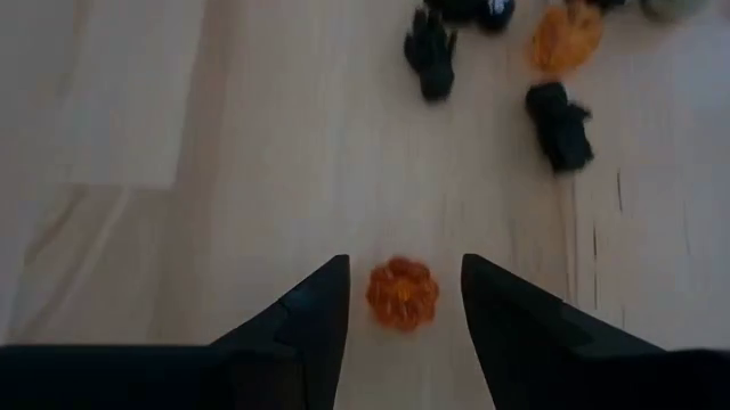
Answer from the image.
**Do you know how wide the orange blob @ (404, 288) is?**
2.1 cm

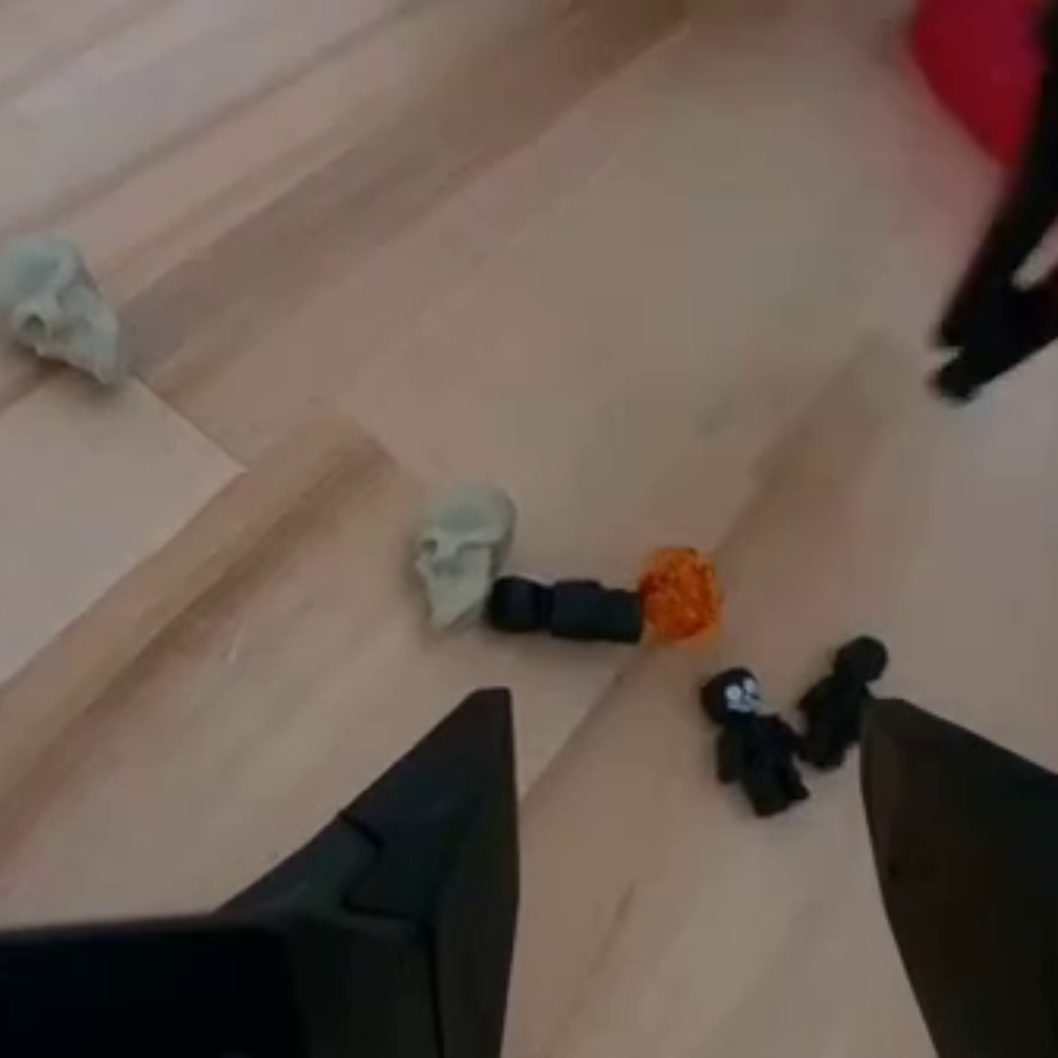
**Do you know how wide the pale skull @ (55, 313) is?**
2.1 cm

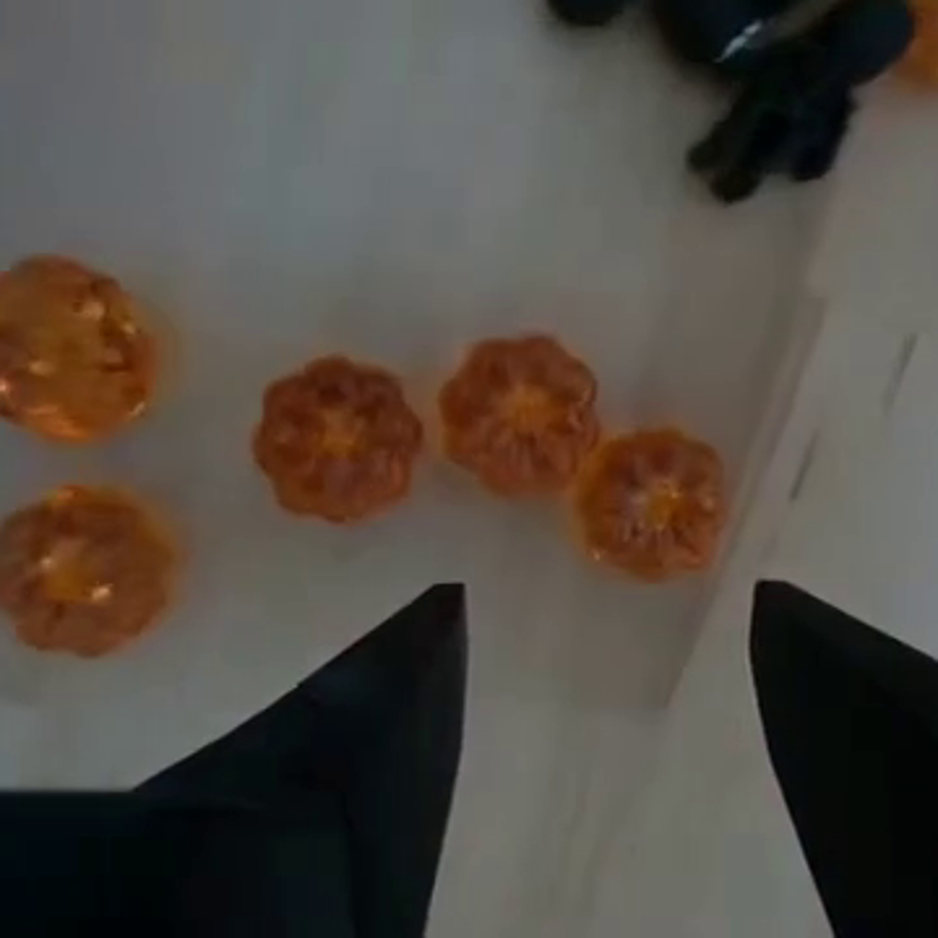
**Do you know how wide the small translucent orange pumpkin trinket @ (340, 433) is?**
2.2 cm

